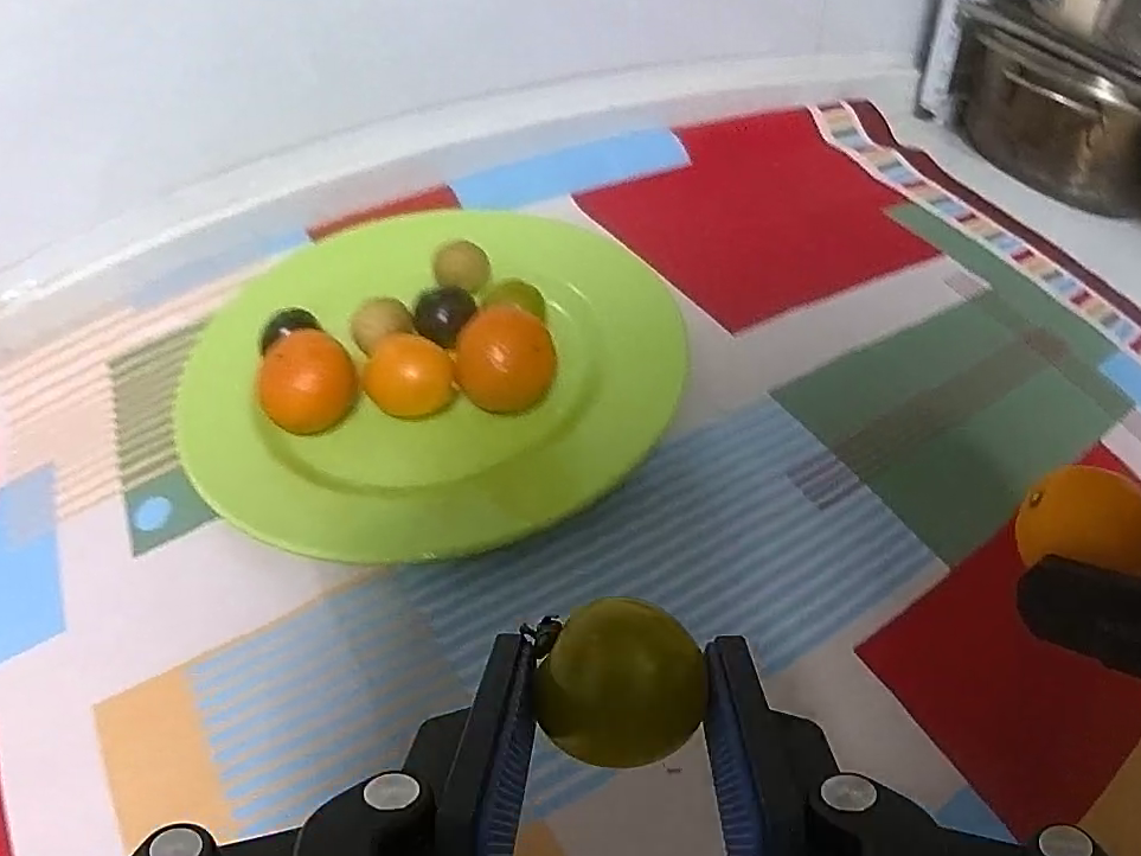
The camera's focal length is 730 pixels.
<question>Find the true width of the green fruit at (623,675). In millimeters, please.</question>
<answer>Roughly 26 millimeters.</answer>
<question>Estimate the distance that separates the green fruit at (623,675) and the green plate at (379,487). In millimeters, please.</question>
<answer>Roughly 179 millimeters.</answer>
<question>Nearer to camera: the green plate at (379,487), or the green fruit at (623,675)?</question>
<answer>The green fruit.</answer>
